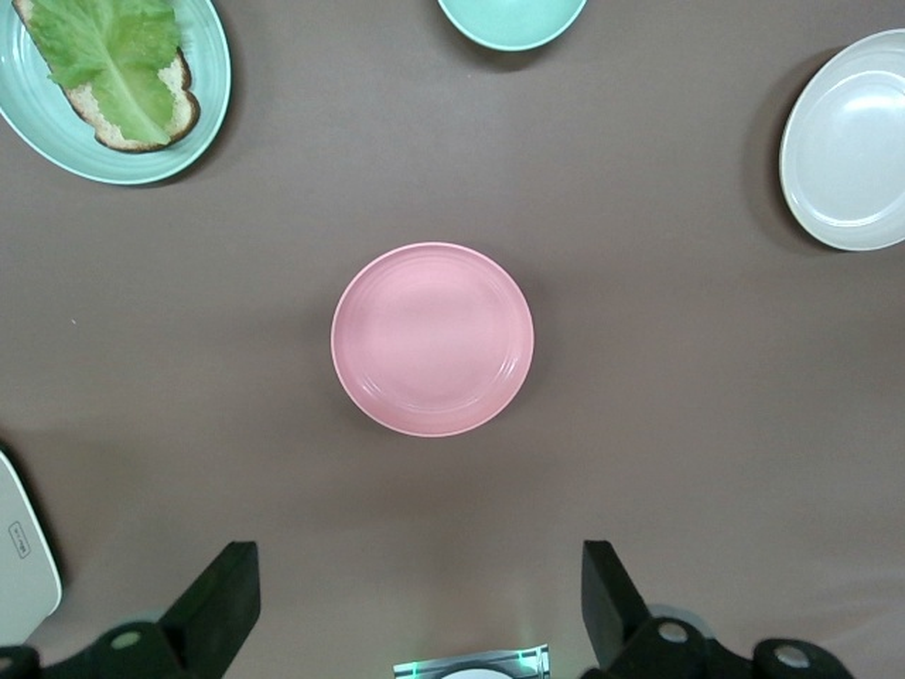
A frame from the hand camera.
The salmon-pink plate at 433,337 has a width of 19.8cm.
The salmon-pink plate at 433,337 has a depth from the camera of 55.7cm.
The segment joining the cream-beige plate at 854,140 and the salmon-pink plate at 433,337 has a length of 45.1cm.
